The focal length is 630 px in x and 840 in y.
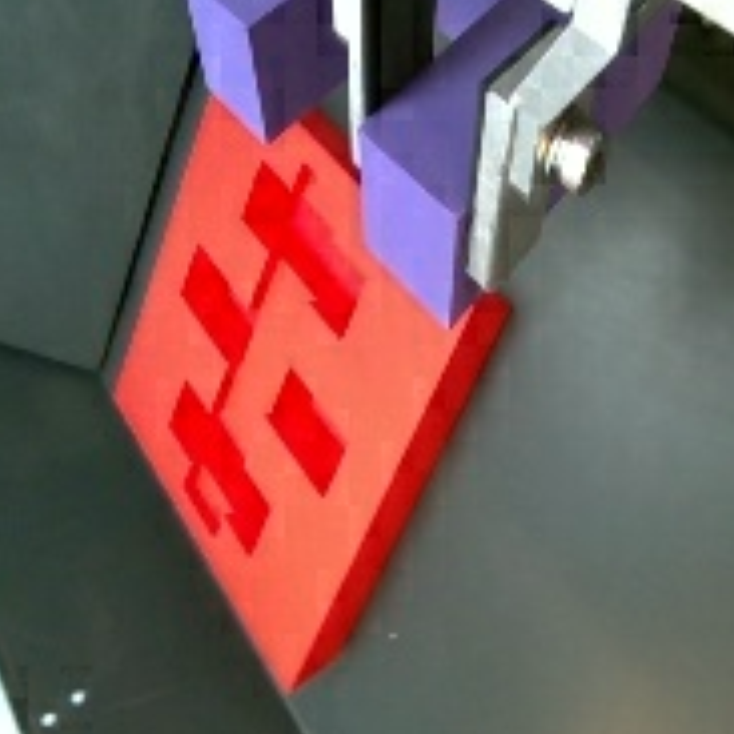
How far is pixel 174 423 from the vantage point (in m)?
0.48

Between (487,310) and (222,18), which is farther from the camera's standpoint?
(487,310)

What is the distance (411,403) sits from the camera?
34.9cm

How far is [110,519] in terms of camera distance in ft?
1.76

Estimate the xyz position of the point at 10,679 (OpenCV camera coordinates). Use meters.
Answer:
(-0.240, 0.158, 0.444)

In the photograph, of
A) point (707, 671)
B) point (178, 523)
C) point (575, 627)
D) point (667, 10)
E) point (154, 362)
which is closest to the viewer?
point (667, 10)

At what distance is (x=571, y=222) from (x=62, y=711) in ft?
1.34

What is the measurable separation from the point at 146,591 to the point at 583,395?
0.36 m

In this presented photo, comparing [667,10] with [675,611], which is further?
[675,611]

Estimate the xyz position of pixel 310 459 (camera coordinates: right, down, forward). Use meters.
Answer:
(-0.036, 0.044, 0.412)

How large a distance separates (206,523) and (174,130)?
25.7cm

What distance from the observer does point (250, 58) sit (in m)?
0.17

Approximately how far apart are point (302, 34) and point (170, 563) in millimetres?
423

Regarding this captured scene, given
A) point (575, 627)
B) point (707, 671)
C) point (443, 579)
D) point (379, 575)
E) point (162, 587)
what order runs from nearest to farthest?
point (707, 671) < point (575, 627) < point (443, 579) < point (379, 575) < point (162, 587)

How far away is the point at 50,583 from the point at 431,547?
0.29 meters

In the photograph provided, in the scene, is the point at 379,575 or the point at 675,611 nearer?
the point at 675,611

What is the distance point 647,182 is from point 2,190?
507mm

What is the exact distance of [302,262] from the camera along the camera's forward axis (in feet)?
1.43

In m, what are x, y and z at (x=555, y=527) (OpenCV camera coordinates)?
(0.108, 0.069, 0.358)

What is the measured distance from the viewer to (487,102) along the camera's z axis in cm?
11.4

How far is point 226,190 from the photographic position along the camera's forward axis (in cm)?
42.8

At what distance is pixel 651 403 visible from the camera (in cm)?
32.3

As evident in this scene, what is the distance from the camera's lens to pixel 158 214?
1.832 feet
